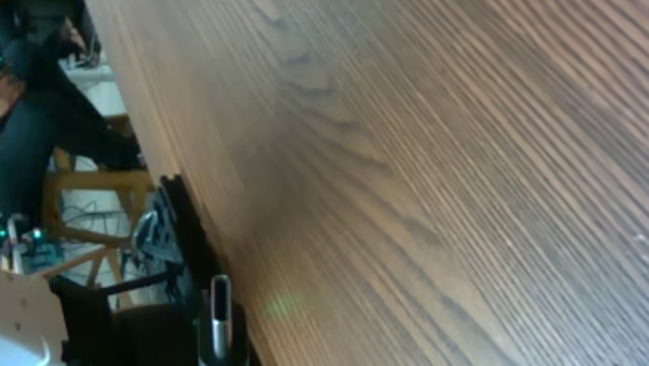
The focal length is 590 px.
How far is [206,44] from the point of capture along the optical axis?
0.474 metres

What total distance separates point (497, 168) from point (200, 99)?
0.977ft

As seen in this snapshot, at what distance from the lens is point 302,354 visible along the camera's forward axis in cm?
38.2

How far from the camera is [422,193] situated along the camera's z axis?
0.956 ft

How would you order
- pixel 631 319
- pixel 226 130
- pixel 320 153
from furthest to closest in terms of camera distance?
1. pixel 226 130
2. pixel 320 153
3. pixel 631 319

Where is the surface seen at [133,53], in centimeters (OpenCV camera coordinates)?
(-20.7, -14.0, 62.2)

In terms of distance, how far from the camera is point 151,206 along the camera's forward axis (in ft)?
1.748

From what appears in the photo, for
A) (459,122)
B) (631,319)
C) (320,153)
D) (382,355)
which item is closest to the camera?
(631,319)

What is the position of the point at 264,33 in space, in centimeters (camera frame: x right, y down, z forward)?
(-4.2, -10.1, 40.2)

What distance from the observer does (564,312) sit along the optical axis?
23.5cm

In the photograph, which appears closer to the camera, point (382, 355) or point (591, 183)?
point (591, 183)

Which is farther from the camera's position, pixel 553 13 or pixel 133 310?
pixel 133 310

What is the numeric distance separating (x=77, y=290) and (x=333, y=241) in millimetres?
172

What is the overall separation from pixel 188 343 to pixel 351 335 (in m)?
0.145

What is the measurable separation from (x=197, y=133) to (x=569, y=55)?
0.334 meters

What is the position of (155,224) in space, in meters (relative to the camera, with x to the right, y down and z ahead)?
(-0.154, 0.038, 0.521)

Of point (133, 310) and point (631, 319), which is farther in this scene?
point (133, 310)

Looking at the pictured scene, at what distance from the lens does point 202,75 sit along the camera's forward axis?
484 millimetres

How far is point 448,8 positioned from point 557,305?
0.438 ft

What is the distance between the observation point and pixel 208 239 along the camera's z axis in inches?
19.31

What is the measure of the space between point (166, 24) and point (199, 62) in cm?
8.1

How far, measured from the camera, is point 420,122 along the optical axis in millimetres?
291

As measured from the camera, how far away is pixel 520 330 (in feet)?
0.823
